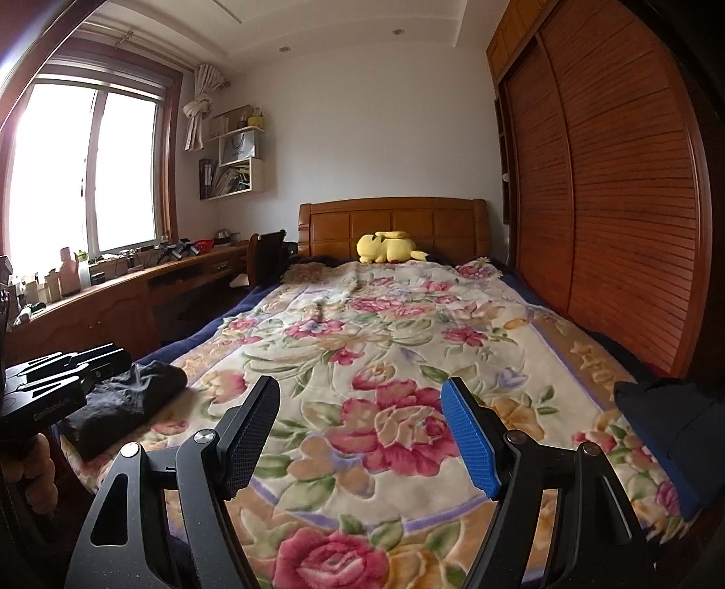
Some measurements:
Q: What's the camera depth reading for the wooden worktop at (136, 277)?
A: 98.4 centimetres
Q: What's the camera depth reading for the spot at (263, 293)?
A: 131.9 centimetres
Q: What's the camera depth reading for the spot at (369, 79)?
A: 168.4 centimetres
